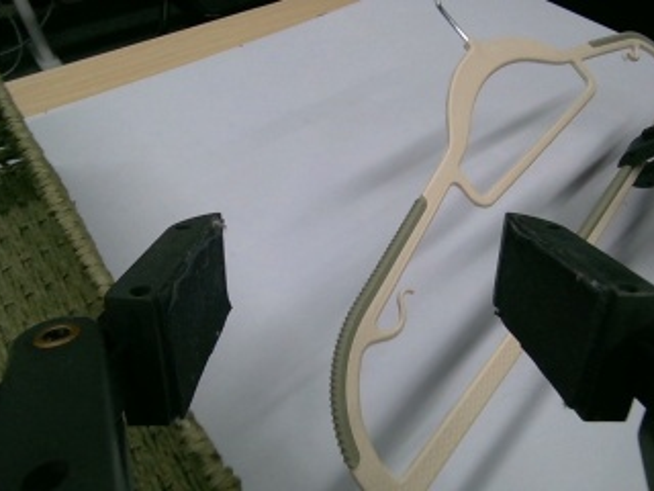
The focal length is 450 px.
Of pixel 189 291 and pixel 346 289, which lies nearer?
pixel 189 291

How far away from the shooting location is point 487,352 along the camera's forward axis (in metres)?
0.268

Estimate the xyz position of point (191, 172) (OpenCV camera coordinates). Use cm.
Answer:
(-10.6, -5.7, 34.8)

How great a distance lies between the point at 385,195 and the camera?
345 millimetres

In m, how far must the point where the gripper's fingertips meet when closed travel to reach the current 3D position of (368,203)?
0.235

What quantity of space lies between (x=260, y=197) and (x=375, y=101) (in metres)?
0.163

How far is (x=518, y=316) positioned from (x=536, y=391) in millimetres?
189

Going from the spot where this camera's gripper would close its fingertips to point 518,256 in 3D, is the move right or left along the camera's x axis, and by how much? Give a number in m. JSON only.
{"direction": "right", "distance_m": 0.035}

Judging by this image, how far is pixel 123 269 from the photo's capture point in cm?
29.0

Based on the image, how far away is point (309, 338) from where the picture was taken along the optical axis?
10.52 inches

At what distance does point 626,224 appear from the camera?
34.1 cm

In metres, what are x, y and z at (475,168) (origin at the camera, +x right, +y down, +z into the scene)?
(0.125, -0.064, 0.370)

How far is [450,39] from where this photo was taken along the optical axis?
0.506 meters

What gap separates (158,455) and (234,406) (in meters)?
0.043

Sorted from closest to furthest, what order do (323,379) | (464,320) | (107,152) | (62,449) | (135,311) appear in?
1. (62,449)
2. (135,311)
3. (323,379)
4. (464,320)
5. (107,152)

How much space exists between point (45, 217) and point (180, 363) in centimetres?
28.2

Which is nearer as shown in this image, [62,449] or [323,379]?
[62,449]

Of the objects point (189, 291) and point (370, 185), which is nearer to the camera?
point (189, 291)

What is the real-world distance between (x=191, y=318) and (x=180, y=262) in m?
0.011

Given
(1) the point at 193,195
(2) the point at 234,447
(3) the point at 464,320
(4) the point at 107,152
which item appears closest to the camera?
(2) the point at 234,447

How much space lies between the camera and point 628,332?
0.072m

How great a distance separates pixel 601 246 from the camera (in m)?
0.325

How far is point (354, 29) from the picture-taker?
1.657 ft

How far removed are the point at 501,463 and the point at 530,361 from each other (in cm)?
6.5

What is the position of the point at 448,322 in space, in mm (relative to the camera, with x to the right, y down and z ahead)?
(77, 48, 279)

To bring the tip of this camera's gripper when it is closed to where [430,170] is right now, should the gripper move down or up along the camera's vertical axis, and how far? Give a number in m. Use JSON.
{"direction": "up", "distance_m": 0.057}

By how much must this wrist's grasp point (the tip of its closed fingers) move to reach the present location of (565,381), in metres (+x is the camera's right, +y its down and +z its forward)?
(0.037, 0.030, -0.027)
